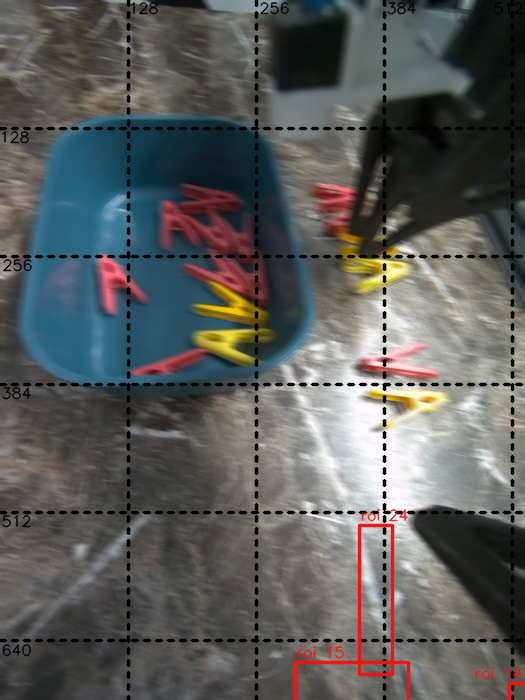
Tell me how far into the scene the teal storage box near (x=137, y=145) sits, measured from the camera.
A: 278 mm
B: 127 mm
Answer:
A
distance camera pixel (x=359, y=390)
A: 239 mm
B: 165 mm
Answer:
A
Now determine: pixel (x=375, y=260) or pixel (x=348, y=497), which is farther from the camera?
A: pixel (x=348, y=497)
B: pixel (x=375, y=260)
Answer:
B
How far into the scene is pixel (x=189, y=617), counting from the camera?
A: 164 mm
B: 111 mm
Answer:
A
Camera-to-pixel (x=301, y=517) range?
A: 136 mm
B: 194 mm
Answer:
B
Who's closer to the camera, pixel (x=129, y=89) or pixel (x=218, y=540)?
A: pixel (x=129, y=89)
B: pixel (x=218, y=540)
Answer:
B
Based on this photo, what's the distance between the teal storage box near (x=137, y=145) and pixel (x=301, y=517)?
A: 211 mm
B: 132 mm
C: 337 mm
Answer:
C
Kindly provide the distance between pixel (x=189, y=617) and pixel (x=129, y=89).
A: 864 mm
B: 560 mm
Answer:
B
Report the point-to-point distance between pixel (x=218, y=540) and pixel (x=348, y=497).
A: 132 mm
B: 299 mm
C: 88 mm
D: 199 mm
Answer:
C
